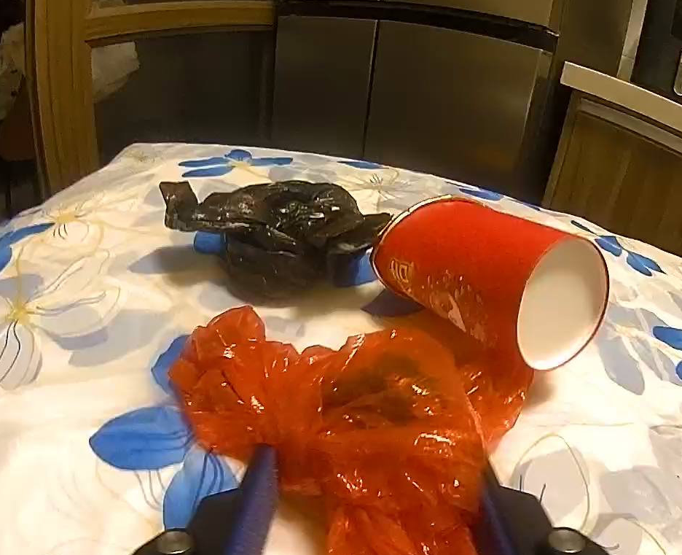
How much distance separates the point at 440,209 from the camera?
0.194 metres

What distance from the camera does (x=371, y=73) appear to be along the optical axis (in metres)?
0.912

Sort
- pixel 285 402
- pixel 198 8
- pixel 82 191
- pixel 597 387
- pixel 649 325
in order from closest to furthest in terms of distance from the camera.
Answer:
1. pixel 285 402
2. pixel 597 387
3. pixel 649 325
4. pixel 82 191
5. pixel 198 8

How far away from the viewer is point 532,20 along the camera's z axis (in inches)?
25.22

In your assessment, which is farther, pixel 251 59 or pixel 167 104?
pixel 251 59

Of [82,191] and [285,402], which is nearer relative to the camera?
[285,402]

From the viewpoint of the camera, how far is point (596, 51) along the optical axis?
2.786 ft

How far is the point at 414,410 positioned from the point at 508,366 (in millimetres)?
69

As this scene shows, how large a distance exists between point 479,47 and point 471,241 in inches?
28.62

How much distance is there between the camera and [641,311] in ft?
0.824

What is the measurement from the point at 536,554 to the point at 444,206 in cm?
15.4

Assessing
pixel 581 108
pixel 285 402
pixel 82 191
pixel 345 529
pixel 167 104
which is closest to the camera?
pixel 345 529

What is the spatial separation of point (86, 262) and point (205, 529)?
0.204m

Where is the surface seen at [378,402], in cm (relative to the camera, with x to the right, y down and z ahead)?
(0.9, 2.9, 10.4)

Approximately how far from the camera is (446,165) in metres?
0.874

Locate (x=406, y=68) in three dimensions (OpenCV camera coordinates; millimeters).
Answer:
(127, -433, 848)

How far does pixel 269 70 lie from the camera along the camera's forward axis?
1.144 meters

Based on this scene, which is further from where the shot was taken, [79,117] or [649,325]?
[79,117]

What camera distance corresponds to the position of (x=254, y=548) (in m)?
0.083

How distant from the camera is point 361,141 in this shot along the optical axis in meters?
1.001

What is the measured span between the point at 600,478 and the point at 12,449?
0.225 metres

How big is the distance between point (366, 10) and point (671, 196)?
72.1 cm

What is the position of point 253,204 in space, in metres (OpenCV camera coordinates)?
(-0.045, -0.038, 0.228)
